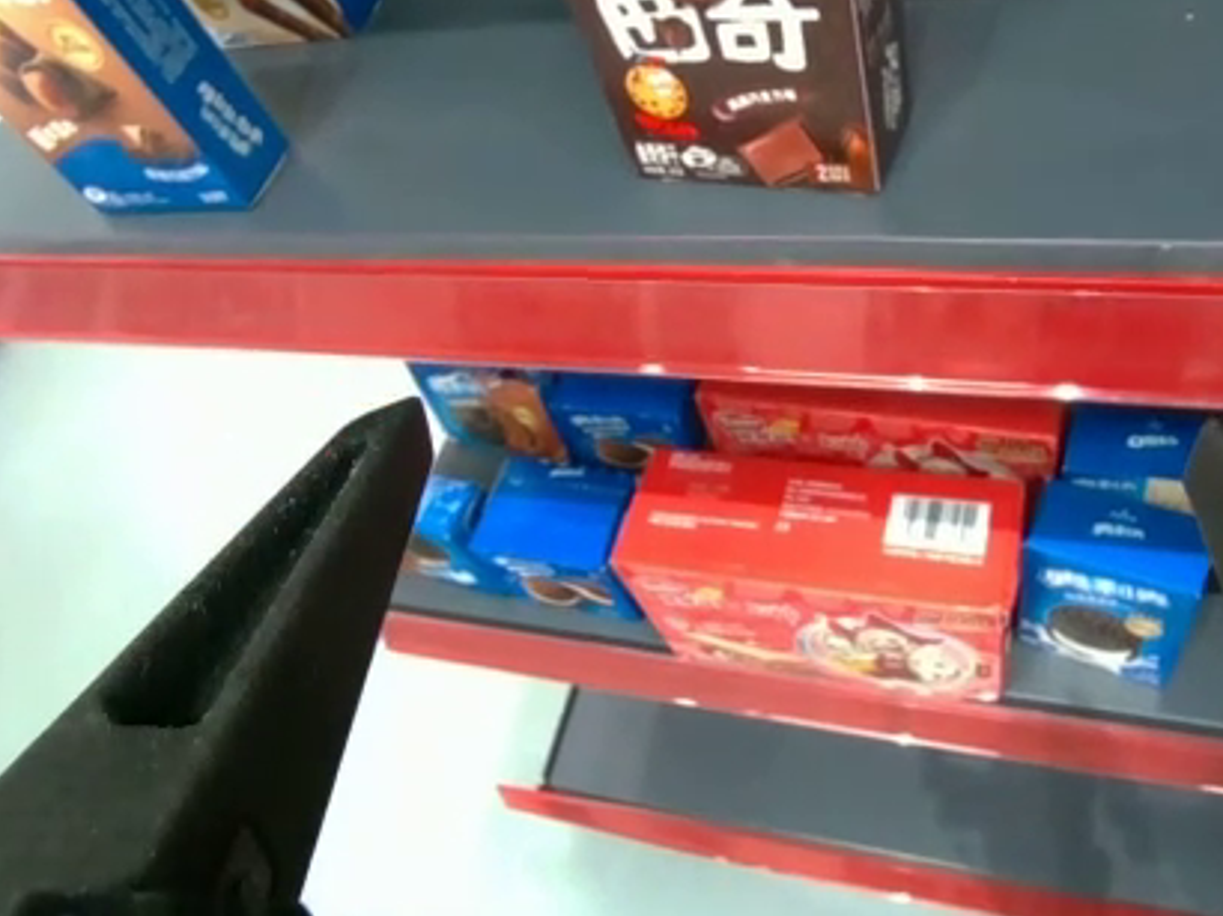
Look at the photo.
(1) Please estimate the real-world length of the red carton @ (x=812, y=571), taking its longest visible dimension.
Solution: 239 millimetres.
